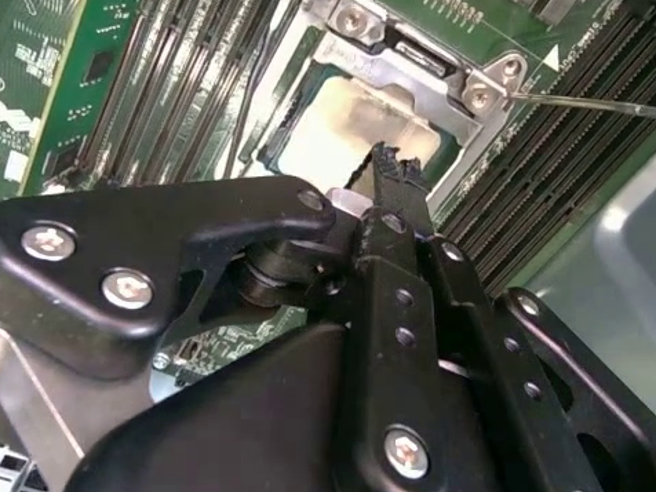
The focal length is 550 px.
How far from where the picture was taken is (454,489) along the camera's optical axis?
0.228ft

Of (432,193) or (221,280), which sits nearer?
(221,280)

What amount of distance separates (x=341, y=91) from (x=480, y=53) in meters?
0.045

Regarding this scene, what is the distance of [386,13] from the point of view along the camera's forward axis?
0.155m

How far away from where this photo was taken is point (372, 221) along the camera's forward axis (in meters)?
0.121

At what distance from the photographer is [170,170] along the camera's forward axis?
0.619ft

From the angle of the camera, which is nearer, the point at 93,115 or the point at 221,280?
the point at 221,280

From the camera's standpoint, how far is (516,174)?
0.617 feet

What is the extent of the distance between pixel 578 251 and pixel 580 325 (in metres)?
0.030

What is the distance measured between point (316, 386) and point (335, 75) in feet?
0.373

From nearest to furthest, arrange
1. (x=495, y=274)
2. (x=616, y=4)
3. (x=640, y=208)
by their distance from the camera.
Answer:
(x=616, y=4)
(x=640, y=208)
(x=495, y=274)

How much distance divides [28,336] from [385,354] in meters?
0.045

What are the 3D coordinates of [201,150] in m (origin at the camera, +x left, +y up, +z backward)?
(0.042, 0.032, -0.185)

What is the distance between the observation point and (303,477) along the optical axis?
0.203 ft

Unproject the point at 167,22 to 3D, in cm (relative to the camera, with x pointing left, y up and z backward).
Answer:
(4.7, 6.6, -15.9)

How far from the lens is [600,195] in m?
0.192

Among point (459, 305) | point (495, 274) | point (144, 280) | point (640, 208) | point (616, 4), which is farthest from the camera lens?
point (495, 274)

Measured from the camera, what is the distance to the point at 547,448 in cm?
7.4

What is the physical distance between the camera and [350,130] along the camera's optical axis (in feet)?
0.566

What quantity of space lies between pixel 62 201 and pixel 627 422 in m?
0.100

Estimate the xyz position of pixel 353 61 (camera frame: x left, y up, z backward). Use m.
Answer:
(-0.008, 0.055, -0.160)

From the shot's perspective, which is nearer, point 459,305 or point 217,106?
point 459,305

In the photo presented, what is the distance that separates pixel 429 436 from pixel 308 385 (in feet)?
0.057
